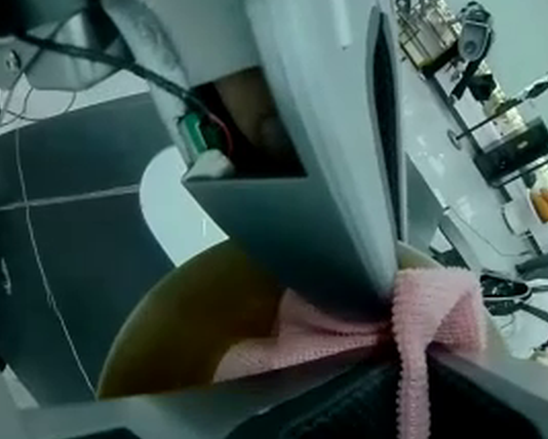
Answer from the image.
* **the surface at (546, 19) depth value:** 2148 mm
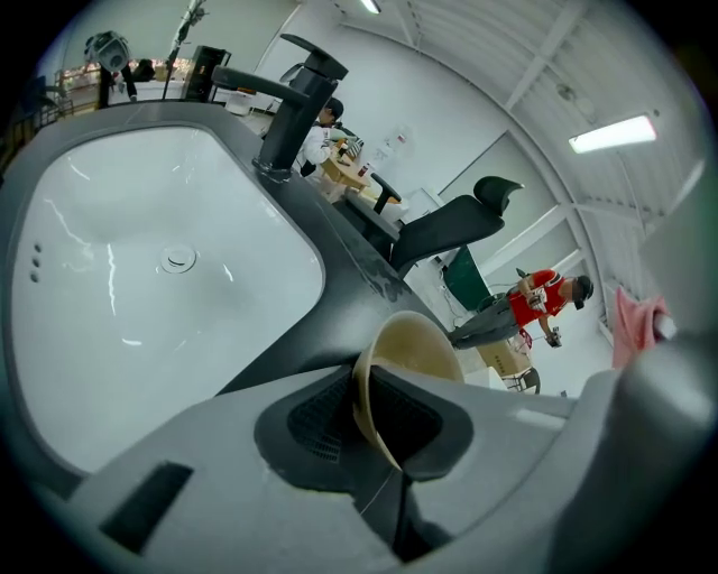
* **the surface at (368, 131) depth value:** 2484 mm
